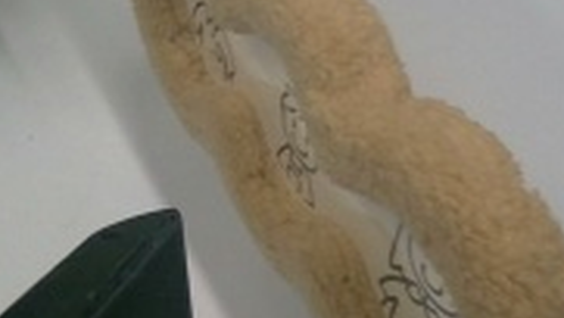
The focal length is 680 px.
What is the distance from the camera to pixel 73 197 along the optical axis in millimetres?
336

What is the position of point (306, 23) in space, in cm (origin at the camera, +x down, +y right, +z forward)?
(-4.0, 0.8, 20.8)

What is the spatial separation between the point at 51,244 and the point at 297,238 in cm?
12.1

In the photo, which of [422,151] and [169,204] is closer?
[422,151]

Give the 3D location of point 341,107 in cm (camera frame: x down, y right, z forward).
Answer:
(-1.5, 1.8, 19.9)

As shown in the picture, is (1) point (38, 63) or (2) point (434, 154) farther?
(1) point (38, 63)

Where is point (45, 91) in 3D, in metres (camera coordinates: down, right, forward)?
(-0.034, -0.120, 0.380)

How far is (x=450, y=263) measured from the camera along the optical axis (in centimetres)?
16.2

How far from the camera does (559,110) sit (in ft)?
1.08

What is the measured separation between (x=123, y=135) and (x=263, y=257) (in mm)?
102

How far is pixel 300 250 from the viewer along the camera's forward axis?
26.4 centimetres

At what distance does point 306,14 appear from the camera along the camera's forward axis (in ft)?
0.68

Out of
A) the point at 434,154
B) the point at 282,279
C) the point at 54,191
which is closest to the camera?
the point at 434,154

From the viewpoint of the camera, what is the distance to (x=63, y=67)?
1.275 feet

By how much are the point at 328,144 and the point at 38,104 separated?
22.2cm

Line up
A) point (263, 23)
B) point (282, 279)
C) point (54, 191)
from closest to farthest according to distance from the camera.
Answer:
point (263, 23) → point (282, 279) → point (54, 191)

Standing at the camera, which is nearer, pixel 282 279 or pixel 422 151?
pixel 422 151

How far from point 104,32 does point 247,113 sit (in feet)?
0.46

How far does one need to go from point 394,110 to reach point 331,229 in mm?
85

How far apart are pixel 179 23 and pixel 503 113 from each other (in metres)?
0.17

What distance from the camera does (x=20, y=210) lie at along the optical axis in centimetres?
33.7

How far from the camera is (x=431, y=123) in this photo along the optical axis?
177 mm

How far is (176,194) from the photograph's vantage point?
1.078 feet
